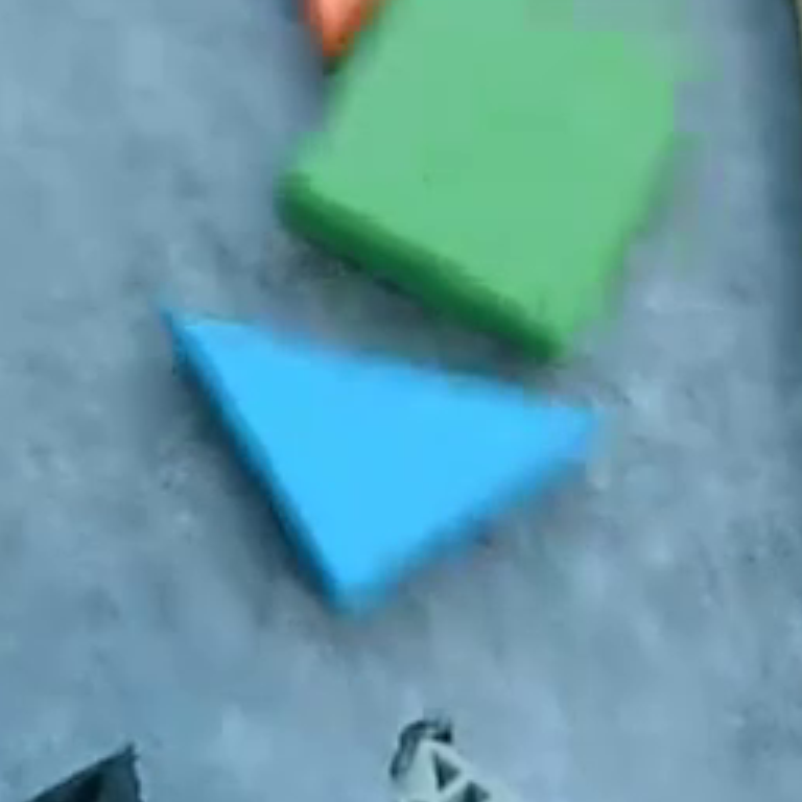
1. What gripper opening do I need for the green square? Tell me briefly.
It's about 35mm across.
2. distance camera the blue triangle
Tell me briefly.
About 144mm.
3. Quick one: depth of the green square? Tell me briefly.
146mm.
